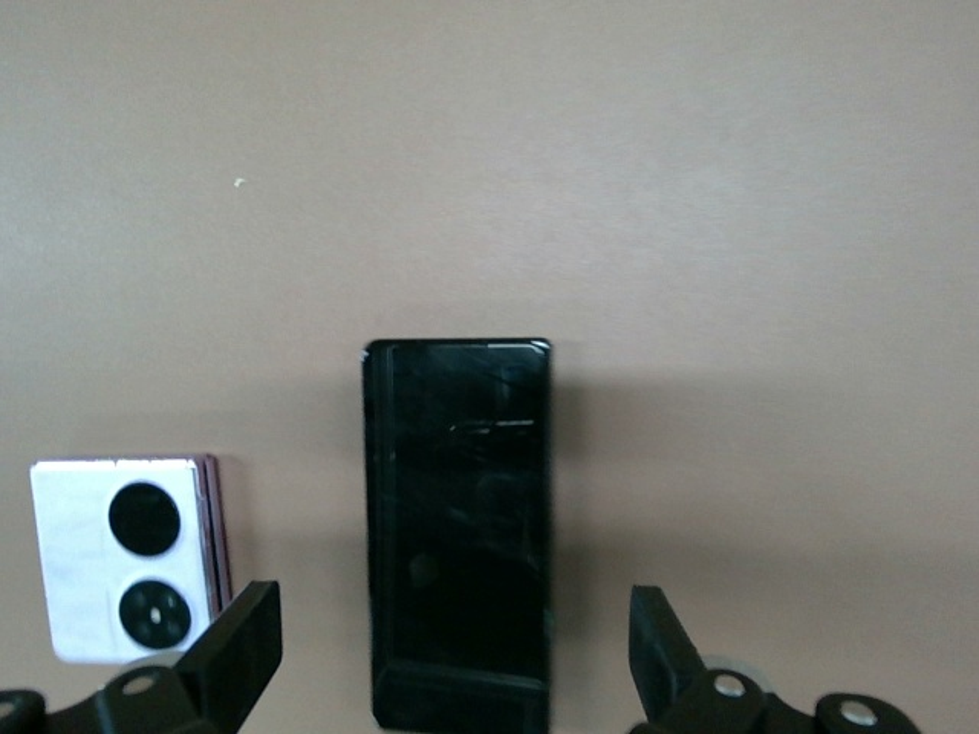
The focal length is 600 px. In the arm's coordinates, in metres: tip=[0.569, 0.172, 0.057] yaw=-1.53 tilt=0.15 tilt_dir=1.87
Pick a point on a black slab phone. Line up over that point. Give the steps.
Black slab phone: pixel (456, 409)
Going straight down, the gripper lands at: (488, 522)
Offset right in the image ≈ -0.011 m
Offset up in the image ≈ 0.042 m
Image right, in the arm's axes = (cos(yaw), sin(yaw)) = (cos(-1.53), sin(-1.53)) = (0.041, -0.999)
Image up, in the arm's axes = (-sin(yaw), cos(yaw)) = (0.999, 0.041)
Move = offset right · image right + offset up · image up = -0.011 · (0.041, -0.999) + 0.042 · (0.999, 0.041) = (0.042, 0.013) m
Goal = tip + move = (0.569, 0.172) + (0.042, 0.013) = (0.611, 0.185) m
Distance to move = √(0.042² + 0.013²) = 0.044 m
Lined up to begin with (within 0.02 m)? 0.044 ≥ 0.02, so no
